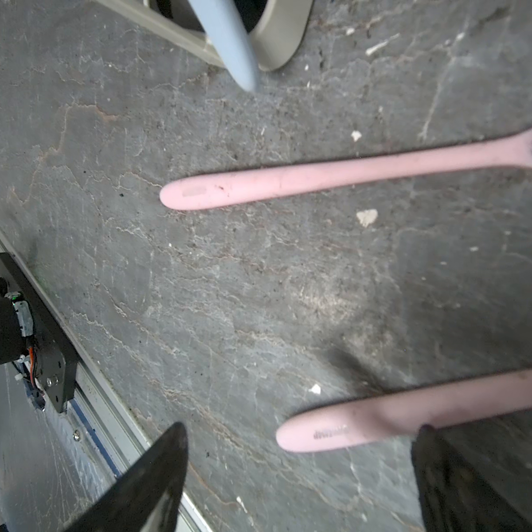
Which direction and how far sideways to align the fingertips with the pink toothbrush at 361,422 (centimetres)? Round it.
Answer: Roughly 2 centimetres right.
